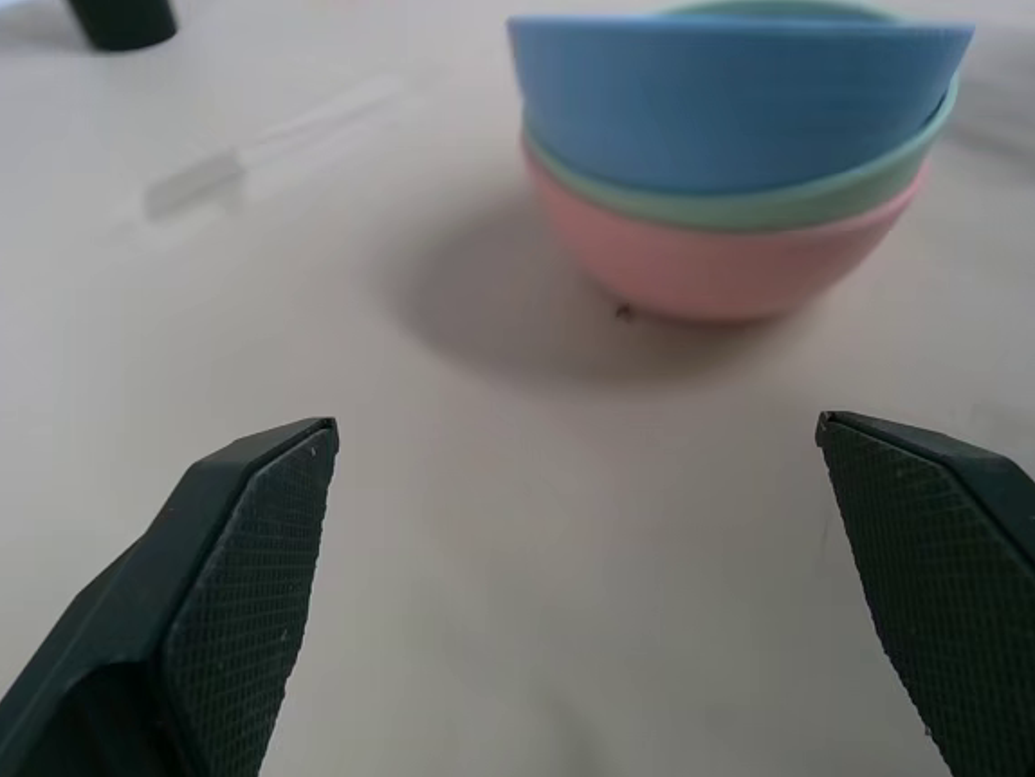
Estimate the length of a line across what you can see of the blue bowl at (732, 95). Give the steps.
Actual size ≈ 12.0 cm
Endpoints: (525, 113), (951, 78)
Apparent size = sqrt((951 - 525)^2 + (113 - 78)^2) = 427 px
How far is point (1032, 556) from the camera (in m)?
0.06
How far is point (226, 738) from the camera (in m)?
0.06
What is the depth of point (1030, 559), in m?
0.06
